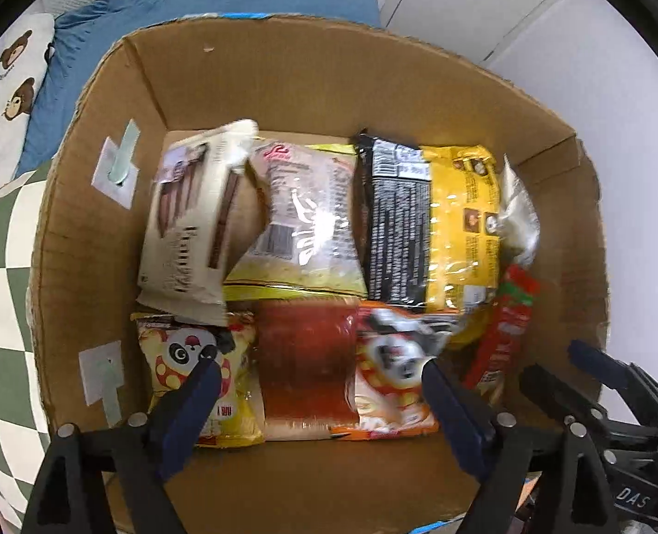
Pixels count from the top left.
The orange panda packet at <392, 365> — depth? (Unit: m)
0.163
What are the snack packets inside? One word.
Box
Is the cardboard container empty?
No, there are several packets inside it.
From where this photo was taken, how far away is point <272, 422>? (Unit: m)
0.163
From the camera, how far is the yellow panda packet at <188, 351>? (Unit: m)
0.142
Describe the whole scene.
An open brown cardboard box holds several colourful snack packets, including two with panda faces. Black gripper fingers reach in from the bottom and right of the view. Around the box are blue fabric, a green-and-white checkered cloth and a pale surface.
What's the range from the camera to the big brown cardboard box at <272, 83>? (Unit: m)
0.148
